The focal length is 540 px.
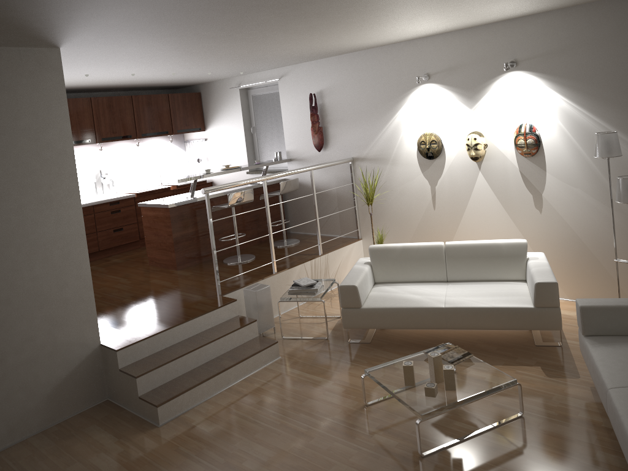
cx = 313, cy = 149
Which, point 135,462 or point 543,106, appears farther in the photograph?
point 543,106

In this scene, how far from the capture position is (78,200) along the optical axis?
420 centimetres

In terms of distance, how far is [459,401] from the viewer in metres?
3.24

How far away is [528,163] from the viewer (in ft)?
17.6

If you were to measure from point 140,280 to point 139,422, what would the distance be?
2327 millimetres

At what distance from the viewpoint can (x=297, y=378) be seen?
429 centimetres

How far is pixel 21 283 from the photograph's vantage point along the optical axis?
12.7 feet

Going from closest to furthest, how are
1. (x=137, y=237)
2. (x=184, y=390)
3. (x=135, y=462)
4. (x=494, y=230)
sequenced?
(x=135, y=462)
(x=184, y=390)
(x=494, y=230)
(x=137, y=237)

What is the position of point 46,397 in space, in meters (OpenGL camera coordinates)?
(-1.97, -1.83, -3.96)

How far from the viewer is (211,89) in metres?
8.55

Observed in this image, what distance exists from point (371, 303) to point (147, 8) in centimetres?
303

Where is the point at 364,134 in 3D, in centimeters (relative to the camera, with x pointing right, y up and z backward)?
(63, 19, -666)

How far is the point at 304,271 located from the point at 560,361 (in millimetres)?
2807

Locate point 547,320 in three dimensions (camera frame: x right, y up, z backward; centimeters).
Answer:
(183, -134, -420)

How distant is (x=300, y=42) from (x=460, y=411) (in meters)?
3.44

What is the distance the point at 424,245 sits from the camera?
16.8 ft

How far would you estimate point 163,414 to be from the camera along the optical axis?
3833 millimetres

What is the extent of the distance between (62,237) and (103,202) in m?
3.44

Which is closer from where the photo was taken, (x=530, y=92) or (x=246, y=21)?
(x=246, y=21)

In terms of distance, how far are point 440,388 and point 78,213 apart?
9.64ft

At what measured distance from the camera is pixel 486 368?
11.8ft

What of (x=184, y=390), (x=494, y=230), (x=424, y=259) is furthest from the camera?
(x=494, y=230)

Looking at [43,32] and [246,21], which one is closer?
[43,32]
